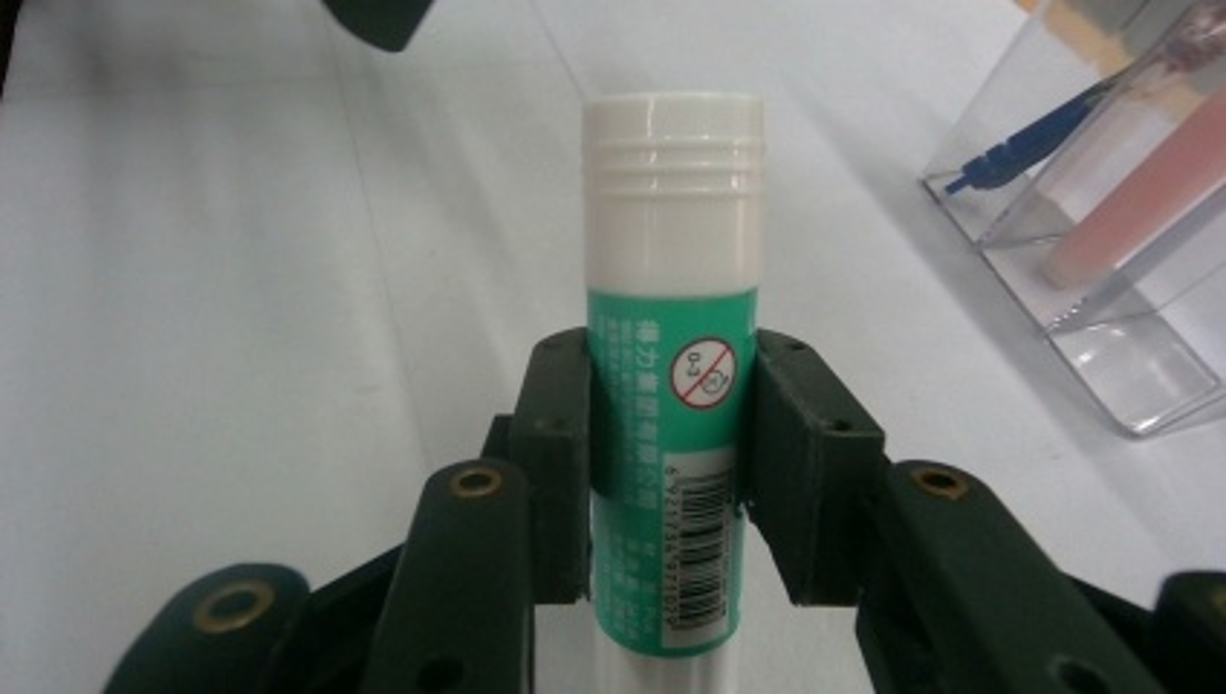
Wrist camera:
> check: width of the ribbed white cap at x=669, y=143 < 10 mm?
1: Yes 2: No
2
